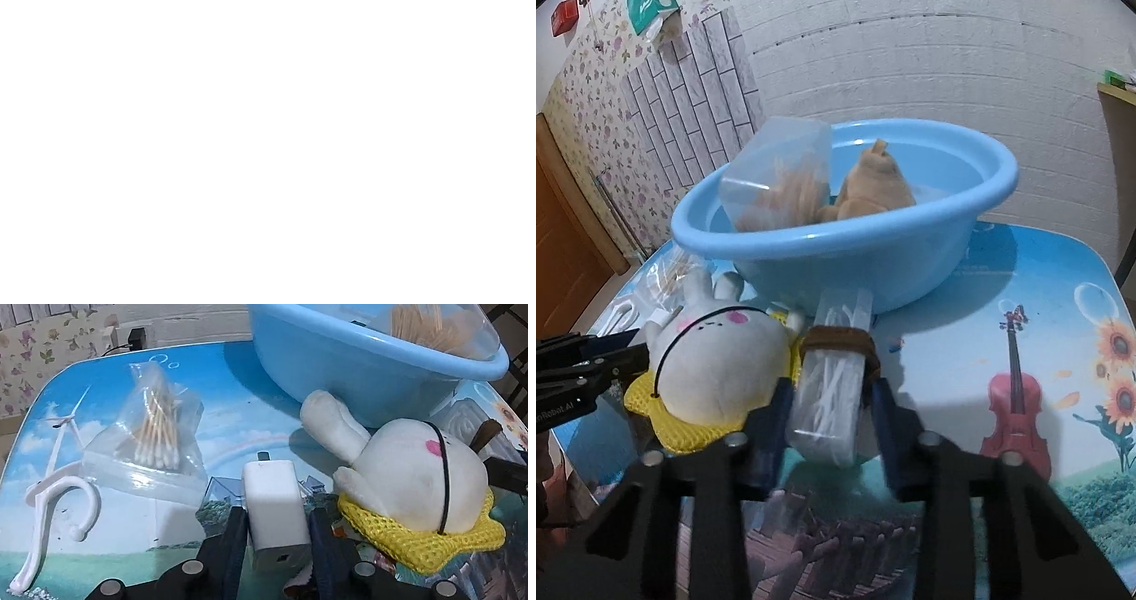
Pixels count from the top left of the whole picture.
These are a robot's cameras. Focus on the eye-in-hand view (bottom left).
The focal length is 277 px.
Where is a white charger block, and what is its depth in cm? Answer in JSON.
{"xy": [277, 512], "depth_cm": 11.5}
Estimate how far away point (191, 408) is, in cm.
19.7
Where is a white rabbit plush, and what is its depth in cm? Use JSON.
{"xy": [410, 476], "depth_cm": 11.3}
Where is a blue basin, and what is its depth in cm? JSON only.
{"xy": [320, 368], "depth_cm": 16.6}
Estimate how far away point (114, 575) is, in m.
0.119
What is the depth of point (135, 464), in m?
0.150
